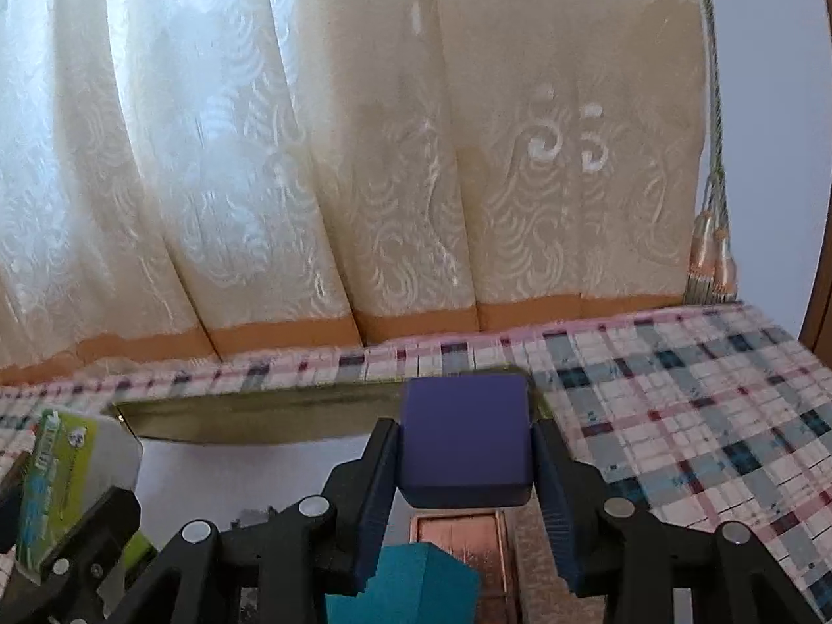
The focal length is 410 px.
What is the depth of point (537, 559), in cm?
12.0
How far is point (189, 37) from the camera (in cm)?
17.9
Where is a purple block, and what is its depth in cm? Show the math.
Position in the image: (467, 425)
Edge pixels: (462, 374), (465, 507)
Apparent span = √((465 - 462)² + (507 - 374)²) = 133 px
Physical span ≈ 4.1 cm
Depth = focal length · physical span / apparent span = 410 · 4.1 / 133 = 12.6 cm
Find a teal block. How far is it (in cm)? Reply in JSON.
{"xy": [412, 619], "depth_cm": 9.1}
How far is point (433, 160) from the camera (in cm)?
26.4
